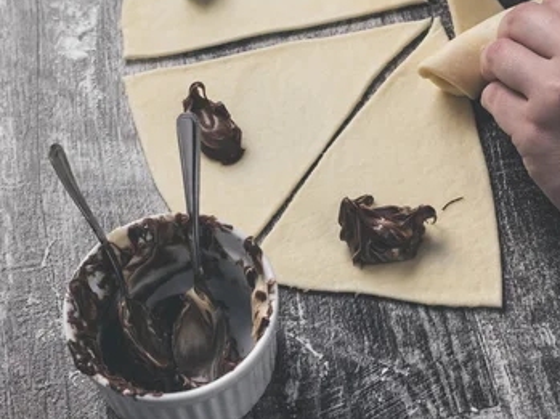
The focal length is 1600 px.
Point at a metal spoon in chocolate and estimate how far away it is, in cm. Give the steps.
Location: (198, 302)
Edge pixels: (188, 113), (204, 382)
Size in the image = sqrt((204 - 188)^2 + (382 - 113)^2) = 269 px
True size ≈ 11.1 cm
Distance = focal length * true size / size in the image = 1600 * 11.1 / 269 = 66.0 cm
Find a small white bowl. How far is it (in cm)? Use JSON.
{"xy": [191, 402], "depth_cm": 62.5}
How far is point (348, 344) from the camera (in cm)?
70.1
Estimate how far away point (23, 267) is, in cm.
73.7
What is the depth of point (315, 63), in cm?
81.3
